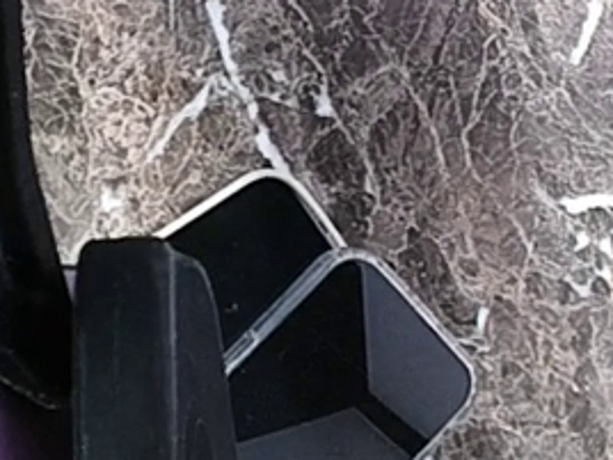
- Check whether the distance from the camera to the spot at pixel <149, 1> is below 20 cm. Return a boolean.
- false
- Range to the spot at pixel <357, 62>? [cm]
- 28.0 cm from the camera.
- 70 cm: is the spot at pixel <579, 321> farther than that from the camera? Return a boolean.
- false
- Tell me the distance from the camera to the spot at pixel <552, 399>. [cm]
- About 27.6 cm.
